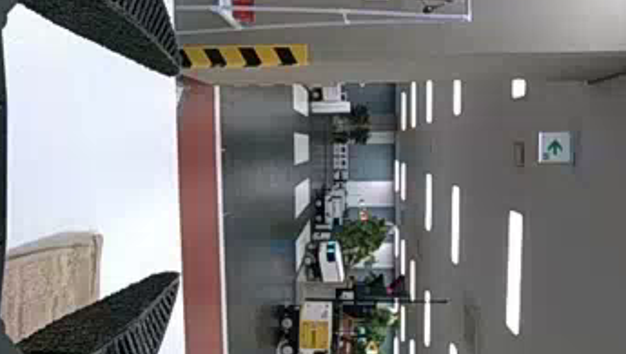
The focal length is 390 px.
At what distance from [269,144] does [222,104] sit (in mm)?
1709

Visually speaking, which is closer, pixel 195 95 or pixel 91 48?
pixel 91 48

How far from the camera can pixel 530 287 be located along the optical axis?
11.722 feet

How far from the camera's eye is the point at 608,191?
2411 millimetres

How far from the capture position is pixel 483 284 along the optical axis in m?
4.941

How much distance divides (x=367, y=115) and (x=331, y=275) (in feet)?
17.829

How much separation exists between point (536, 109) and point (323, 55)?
242.9cm

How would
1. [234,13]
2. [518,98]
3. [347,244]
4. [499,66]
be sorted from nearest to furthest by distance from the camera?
[234,13] < [499,66] < [518,98] < [347,244]

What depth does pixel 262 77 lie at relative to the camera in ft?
8.115

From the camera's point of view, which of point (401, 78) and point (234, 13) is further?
point (401, 78)

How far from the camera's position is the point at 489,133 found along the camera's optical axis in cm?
475.1

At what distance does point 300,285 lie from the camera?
676.5cm

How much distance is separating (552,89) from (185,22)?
112.76 inches

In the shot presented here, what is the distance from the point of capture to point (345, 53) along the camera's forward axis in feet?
6.567

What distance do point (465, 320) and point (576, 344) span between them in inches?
121.68

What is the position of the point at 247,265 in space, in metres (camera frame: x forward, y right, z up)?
(3.920, -0.636, -0.874)

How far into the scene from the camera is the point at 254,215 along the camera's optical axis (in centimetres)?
417.6

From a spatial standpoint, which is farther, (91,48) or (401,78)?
(401,78)

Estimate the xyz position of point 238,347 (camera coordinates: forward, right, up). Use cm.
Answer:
(360.8, -66.8, -154.5)

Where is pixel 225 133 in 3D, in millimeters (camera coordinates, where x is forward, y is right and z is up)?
(3292, -713, 361)

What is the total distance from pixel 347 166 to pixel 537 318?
8.118 m

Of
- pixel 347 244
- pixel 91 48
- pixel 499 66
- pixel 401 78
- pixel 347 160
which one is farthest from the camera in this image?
pixel 347 160

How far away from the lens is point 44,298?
0.319 m
